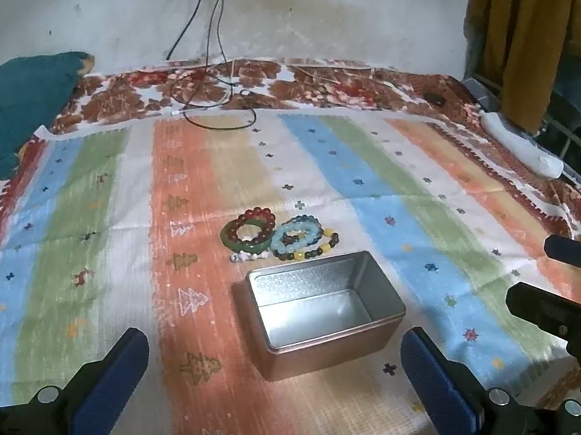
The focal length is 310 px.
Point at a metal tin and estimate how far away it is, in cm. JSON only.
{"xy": [324, 312], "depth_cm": 34.3}
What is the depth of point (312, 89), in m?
0.91
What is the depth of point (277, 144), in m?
0.64
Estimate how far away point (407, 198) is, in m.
0.54
